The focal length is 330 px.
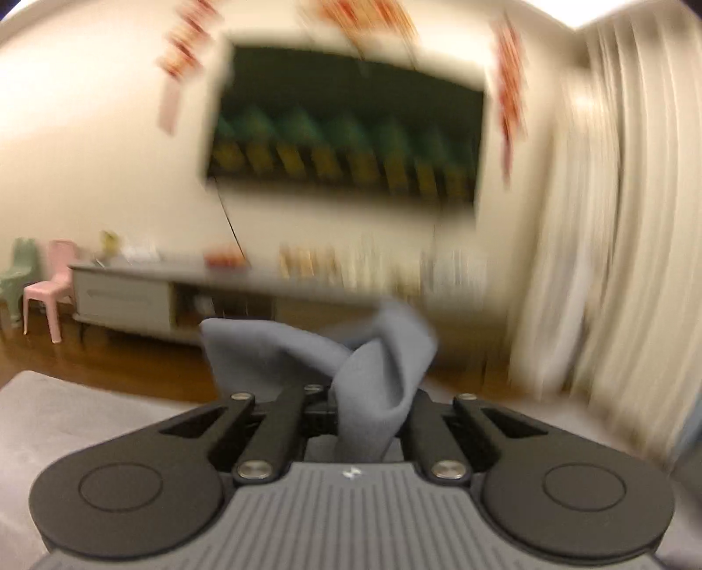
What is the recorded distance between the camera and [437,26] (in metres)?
1.318

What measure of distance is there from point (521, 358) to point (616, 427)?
0.722 m

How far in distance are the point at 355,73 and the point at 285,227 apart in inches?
35.03

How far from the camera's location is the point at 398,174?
60.98 inches

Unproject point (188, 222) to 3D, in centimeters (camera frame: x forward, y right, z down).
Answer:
(158.8, -88.0, -42.7)

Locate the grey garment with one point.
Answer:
(272, 355)

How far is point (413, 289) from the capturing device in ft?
5.062

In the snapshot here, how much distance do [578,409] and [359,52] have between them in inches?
87.18

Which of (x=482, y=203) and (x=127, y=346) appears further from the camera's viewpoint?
(x=482, y=203)

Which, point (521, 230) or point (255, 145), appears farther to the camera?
point (521, 230)

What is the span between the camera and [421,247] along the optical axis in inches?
68.93

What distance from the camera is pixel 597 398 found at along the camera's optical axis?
55.85 inches

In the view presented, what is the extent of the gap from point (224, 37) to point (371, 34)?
31.80 inches

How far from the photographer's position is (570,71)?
1400mm

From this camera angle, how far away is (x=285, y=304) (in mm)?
1406

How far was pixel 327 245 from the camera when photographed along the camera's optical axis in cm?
171.0

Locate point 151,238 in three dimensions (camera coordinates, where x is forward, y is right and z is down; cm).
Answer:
(158.6, -112.3, -35.9)
